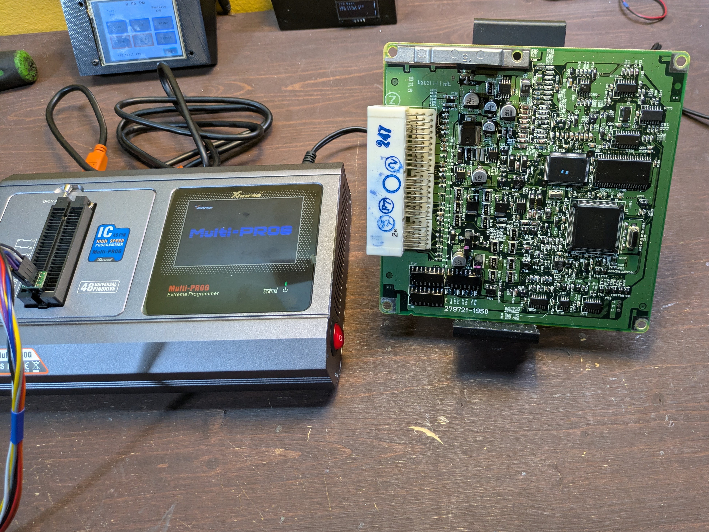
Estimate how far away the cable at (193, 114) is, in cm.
46.7
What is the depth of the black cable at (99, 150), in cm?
47.0
